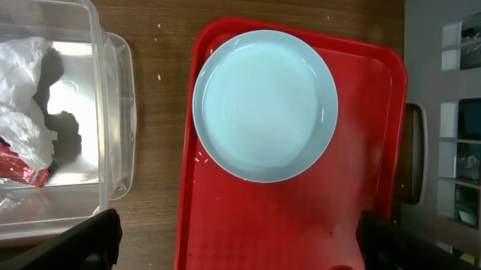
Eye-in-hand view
For a two-finger grasp, how wide is the plate seen at (264,105)? Answer in centimetres.
Answer:
19.0 cm
Estimate the distance that separates the red-and-white wrapper seen at (18,169) and the plate seen at (264,105). Answer in centimetres.
Answer:
27.9 cm
